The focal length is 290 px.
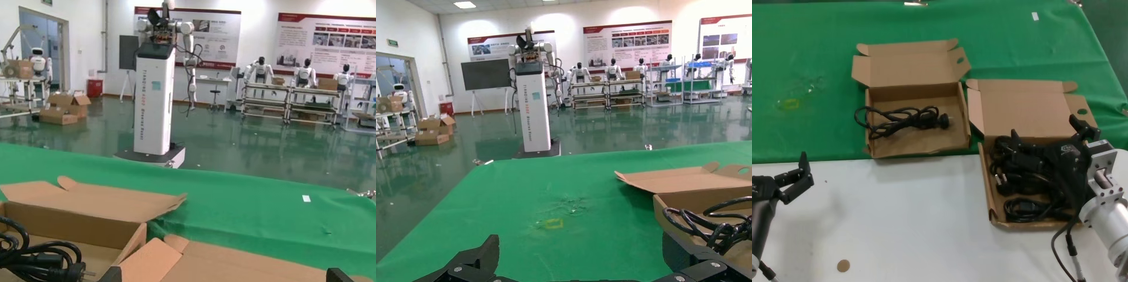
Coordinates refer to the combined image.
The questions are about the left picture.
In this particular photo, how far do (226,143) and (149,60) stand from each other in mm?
2032

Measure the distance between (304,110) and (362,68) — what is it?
1.591 metres

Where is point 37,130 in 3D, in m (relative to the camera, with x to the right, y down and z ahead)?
(-2.202, -0.150, 4.370)

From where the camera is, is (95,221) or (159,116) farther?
(159,116)

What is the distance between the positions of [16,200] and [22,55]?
5.885 metres

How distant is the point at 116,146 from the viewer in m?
3.858

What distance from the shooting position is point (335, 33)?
19.097 ft

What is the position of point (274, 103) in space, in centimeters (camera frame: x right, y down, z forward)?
(175.2, -74.7, 582.5)

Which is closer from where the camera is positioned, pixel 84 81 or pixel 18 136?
pixel 18 136

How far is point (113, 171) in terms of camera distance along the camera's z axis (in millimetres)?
802

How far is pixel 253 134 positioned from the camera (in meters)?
4.788

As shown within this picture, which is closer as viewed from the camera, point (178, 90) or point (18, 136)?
point (18, 136)

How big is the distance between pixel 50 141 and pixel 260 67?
13.280 ft

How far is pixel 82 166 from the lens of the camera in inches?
32.15

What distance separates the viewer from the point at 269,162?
11.522 ft

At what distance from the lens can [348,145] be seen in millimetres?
4462

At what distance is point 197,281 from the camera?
375 mm
